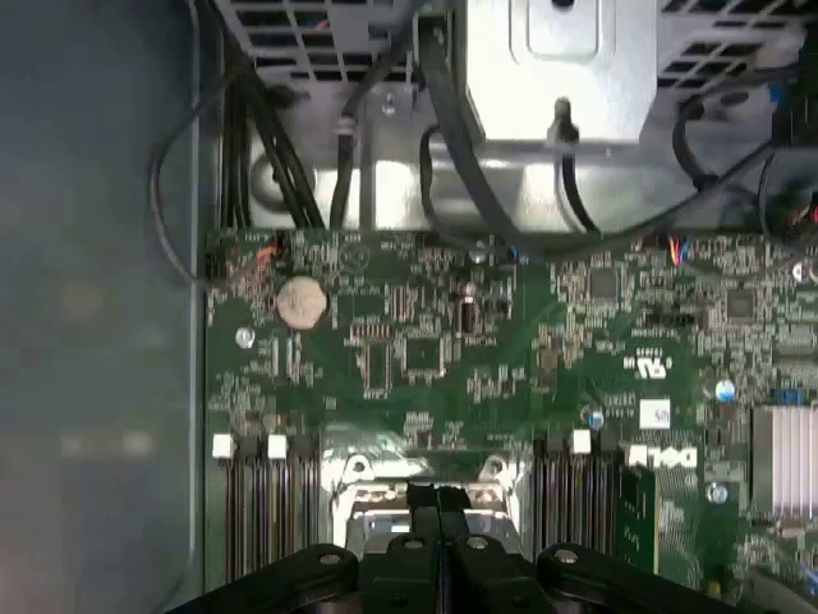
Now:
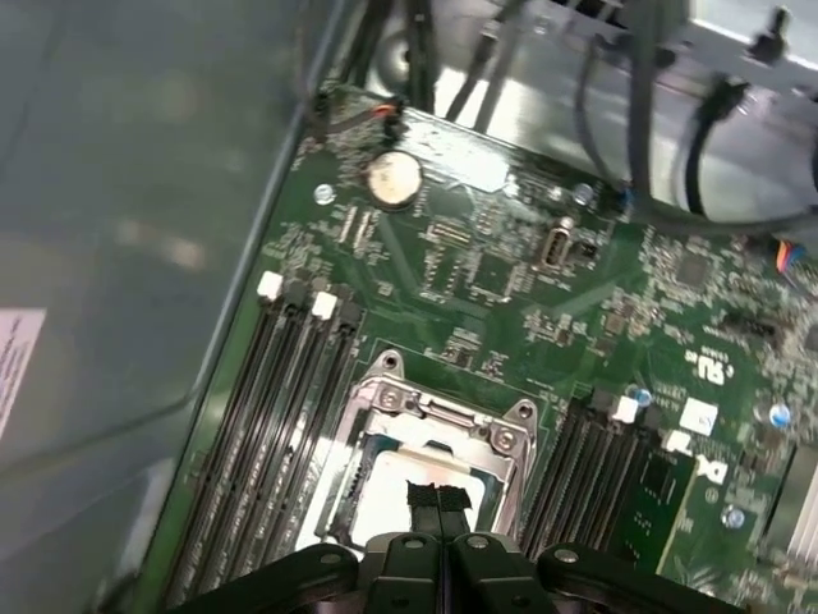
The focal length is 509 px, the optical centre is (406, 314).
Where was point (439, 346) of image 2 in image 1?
[397, 436]
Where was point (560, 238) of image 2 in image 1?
[468, 308]
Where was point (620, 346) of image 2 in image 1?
[561, 377]
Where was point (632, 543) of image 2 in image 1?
[628, 556]
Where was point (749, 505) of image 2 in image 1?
[729, 476]
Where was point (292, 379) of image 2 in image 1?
[276, 518]
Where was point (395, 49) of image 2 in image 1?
[264, 173]
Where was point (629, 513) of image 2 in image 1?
[620, 527]
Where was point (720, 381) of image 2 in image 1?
[663, 375]
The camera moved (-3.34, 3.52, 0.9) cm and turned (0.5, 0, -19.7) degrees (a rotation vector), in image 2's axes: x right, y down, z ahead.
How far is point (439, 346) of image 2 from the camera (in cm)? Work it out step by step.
Match in image 1: (397, 436)
Lens distortion: small
With the camera's turn undone = (397, 436) rotated by (-0.5, 0, 19.7) degrees = (356, 430)
Shift in y = 430 - 346 = 84 px
Pixels from centre = 430 - 314 = 116 px
Depth = (focal length · move down - pixels from centre · move ahead) / shift = (509 · 3.52 - 116 · 0.9) / 84 = (1791.68 - 104.4) / 84 = 1687.28 / 84 = 20.1 cm
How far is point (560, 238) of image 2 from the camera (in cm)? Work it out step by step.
Match in image 1: (468, 308)
Lens distortion: small
With the camera's turn undone = (468, 308) rotated by (-0.5, 0, 19.7) degrees = (466, 334)
Shift in y = 334 - 238 = 96 px
Pixels from centre = 334 - 314 = 20 px
Depth = (focal length · move down - pixels from centre · move ahead) / shift = (509 · 3.52 - 20 · 0.9) / 96 = (1791.68 - 18) / 96 = 1773.68 / 96 = 18.5 cm
